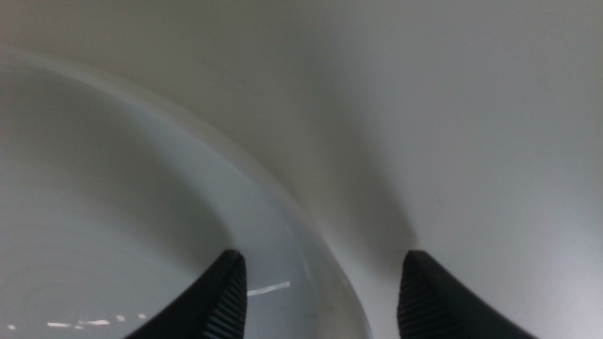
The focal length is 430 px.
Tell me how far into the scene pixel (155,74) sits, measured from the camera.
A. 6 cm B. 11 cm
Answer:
B.
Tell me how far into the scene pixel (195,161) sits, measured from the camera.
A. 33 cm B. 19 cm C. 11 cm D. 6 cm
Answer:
C.
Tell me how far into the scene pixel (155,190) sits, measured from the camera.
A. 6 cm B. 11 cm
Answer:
B.
